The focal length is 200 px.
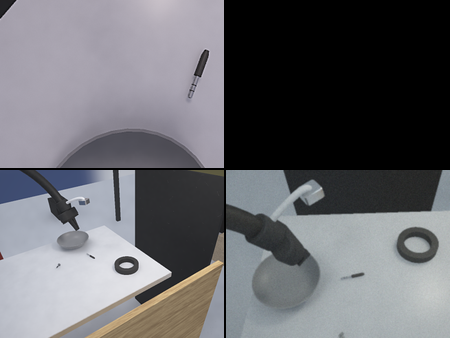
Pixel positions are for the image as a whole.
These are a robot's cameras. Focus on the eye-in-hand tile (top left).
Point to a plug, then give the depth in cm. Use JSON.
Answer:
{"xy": [198, 72], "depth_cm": 23.3}

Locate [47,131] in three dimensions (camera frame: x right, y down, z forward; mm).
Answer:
(-73, 56, 260)

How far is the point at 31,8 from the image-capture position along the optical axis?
0.277m

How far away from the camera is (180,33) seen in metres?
0.249

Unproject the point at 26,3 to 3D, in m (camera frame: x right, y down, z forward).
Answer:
(-0.105, -0.103, 0.279)

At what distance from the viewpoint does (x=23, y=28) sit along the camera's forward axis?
10.87 inches

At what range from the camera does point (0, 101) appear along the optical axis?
271mm

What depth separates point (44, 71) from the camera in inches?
10.54

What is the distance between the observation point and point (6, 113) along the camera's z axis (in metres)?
0.269

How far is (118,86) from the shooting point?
254 mm

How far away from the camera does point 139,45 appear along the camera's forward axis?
0.837 feet
